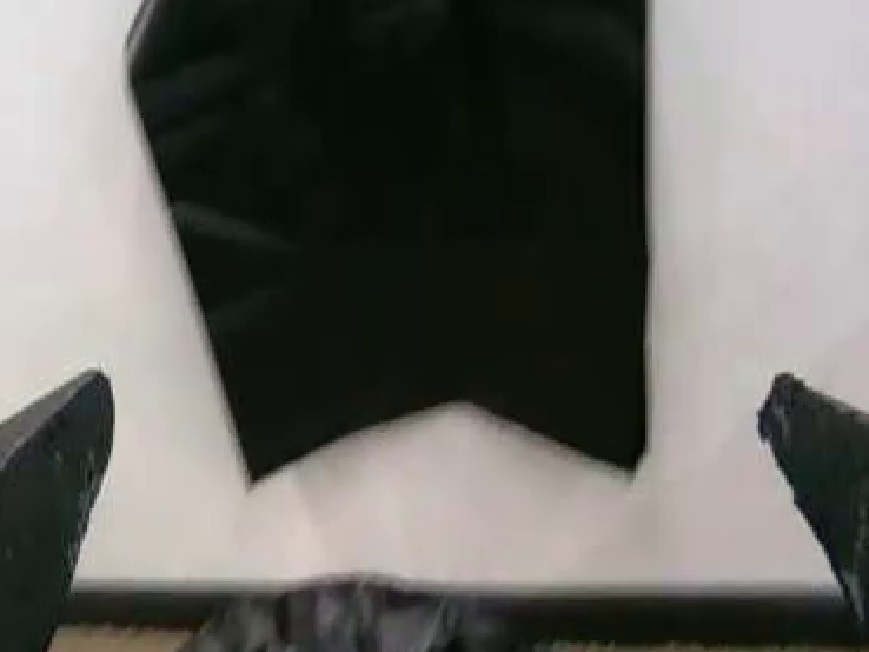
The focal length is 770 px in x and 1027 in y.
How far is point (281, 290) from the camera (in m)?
0.520
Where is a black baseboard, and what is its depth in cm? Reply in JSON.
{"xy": [587, 617], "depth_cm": 67.3}
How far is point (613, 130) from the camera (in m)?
0.406
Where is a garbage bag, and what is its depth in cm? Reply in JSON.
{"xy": [389, 36], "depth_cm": 42.9}
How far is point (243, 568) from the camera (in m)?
0.727
